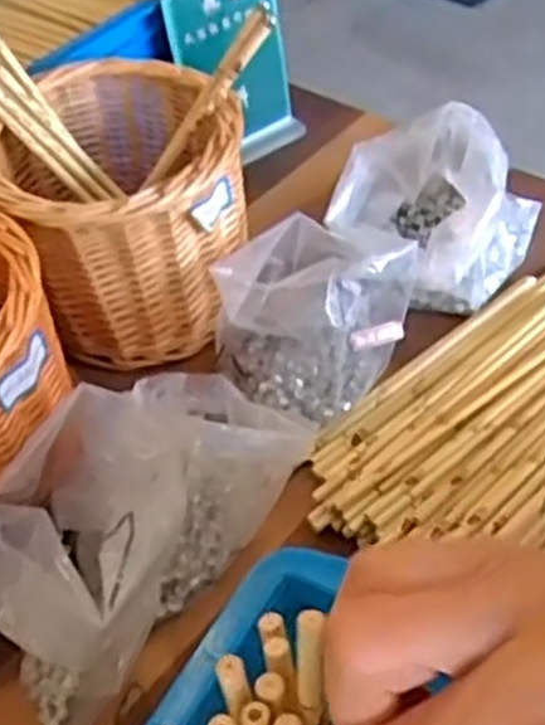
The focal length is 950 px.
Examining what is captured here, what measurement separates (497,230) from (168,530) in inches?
13.06

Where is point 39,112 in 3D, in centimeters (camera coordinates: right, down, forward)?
(-15.4, -16.6, 64.0)

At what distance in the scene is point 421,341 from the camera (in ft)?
2.206

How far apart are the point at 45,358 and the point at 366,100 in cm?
228.3

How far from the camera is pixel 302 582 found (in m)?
0.392

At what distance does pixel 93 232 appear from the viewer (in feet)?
1.903

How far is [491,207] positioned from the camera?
62.8 centimetres

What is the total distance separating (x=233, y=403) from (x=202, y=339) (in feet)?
0.289

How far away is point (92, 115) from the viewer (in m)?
0.700

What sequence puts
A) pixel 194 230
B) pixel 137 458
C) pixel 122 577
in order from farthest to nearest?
1. pixel 194 230
2. pixel 137 458
3. pixel 122 577

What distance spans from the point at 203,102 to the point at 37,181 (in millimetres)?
140

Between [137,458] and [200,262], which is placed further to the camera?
[200,262]

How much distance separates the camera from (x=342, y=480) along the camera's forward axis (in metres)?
0.576

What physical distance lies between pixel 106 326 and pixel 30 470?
0.155m

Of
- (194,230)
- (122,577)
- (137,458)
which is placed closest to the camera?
(122,577)

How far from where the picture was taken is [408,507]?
54.2 centimetres

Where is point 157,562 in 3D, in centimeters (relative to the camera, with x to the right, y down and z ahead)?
(-5.9, 10.3, 50.2)

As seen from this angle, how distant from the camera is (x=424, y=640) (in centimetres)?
18.5

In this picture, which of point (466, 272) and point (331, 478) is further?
point (466, 272)

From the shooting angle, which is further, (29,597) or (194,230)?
(194,230)

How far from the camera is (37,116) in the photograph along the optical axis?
0.637 meters

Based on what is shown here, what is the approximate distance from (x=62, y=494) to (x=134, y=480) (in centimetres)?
5.9

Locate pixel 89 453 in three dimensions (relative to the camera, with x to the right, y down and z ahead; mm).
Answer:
(-108, 54, 580)
